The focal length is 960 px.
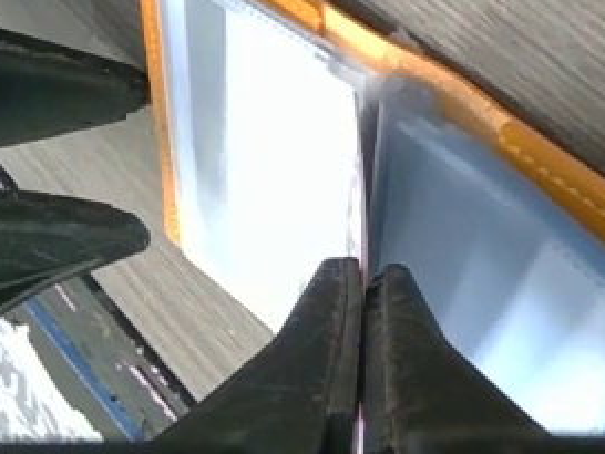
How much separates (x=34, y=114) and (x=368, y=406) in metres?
0.183

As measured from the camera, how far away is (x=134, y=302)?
0.335 metres

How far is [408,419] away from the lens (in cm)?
8.4

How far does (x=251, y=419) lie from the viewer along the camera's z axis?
0.282ft

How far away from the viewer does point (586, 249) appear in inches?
5.53

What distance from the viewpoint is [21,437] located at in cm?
57.3

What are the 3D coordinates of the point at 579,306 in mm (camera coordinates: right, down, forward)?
(42, 12, 143)

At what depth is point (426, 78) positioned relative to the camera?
0.160m

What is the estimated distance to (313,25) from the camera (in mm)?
173

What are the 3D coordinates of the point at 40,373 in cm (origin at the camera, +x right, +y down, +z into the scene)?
(-12.2, 6.8, 46.8)

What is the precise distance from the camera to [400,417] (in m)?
0.085

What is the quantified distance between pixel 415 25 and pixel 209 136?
6.6cm

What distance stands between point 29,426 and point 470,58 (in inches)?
17.43

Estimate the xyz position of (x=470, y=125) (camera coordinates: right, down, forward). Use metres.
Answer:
(0.028, -0.017, 0.155)

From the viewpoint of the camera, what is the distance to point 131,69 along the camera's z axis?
0.797 ft

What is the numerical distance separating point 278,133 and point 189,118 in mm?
32
